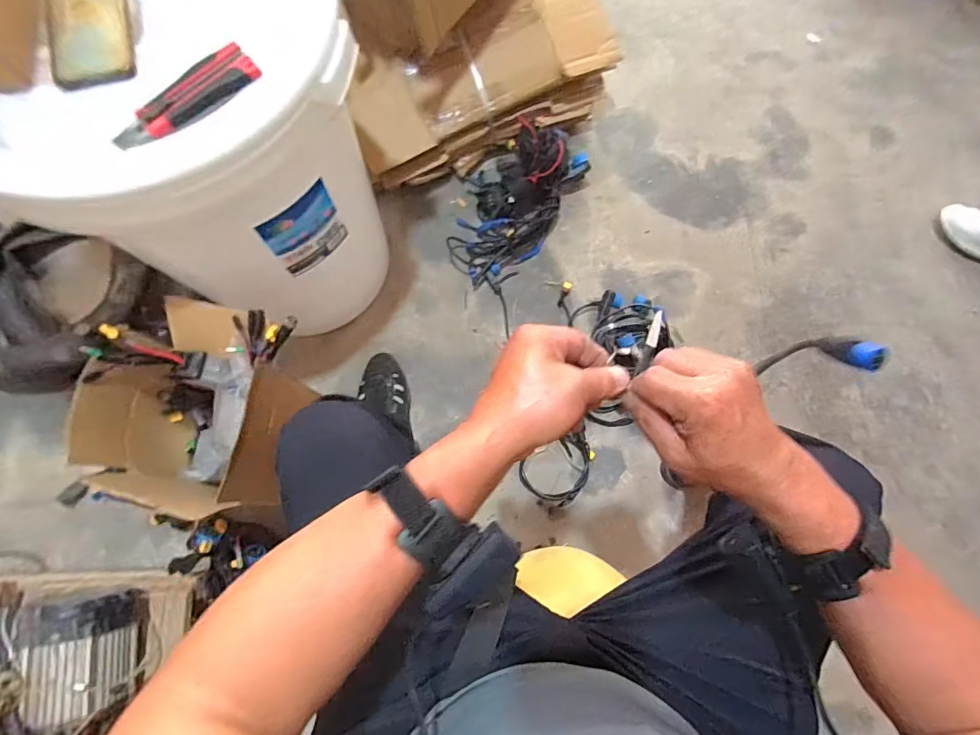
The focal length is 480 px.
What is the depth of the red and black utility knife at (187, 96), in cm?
46.9
